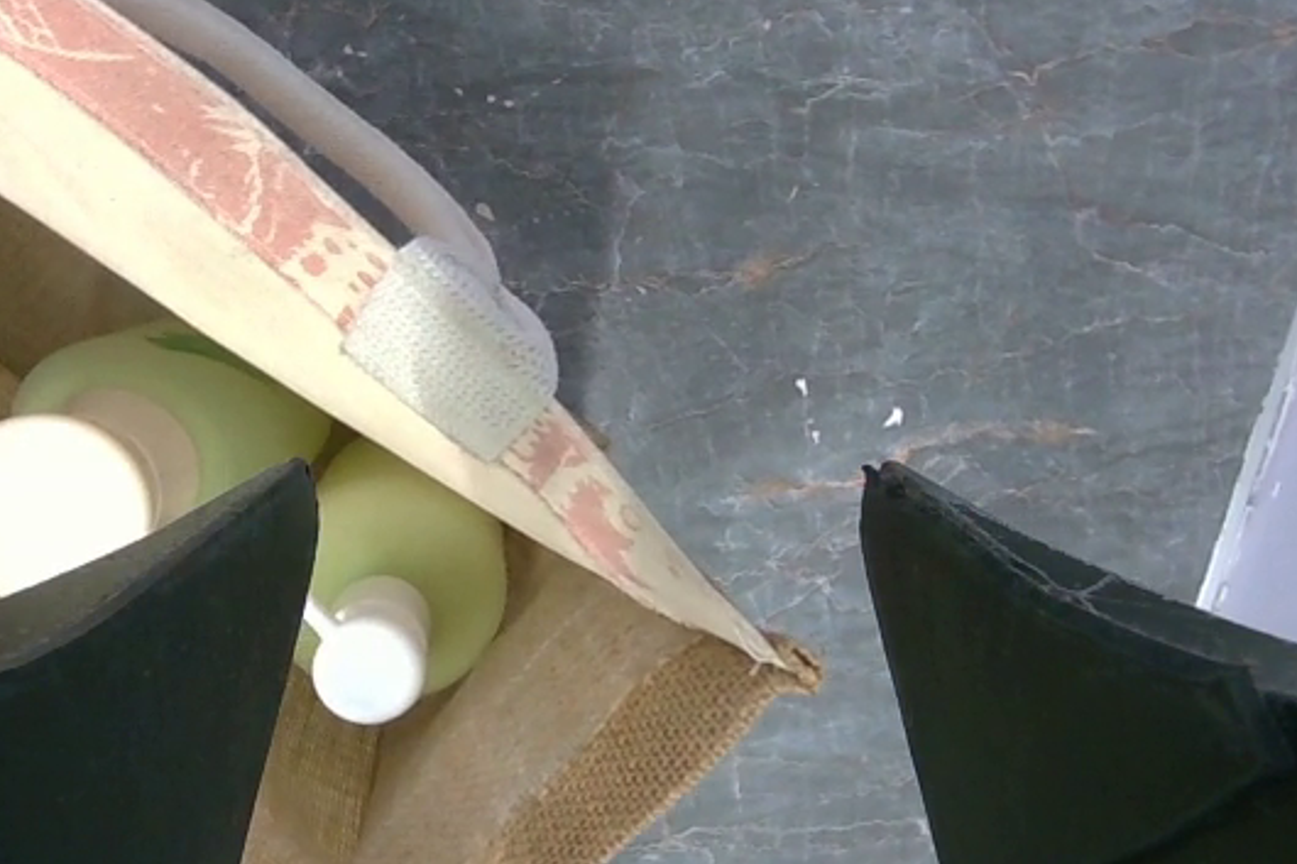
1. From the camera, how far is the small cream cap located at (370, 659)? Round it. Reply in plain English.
The camera sees the small cream cap located at (370, 659) at a depth of 10 inches.
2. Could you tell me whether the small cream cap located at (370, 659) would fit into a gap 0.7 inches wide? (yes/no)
No.
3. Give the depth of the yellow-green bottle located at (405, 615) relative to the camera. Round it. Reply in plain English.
From where the picture was taken, the yellow-green bottle located at (405, 615) is about 11 inches away.
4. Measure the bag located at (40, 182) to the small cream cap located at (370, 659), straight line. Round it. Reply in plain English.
A straight line from the bag located at (40, 182) to the small cream cap located at (370, 659) would be 6 inches long.
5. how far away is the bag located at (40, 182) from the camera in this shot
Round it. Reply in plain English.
The range from the camera to the bag located at (40, 182) is 8 inches.
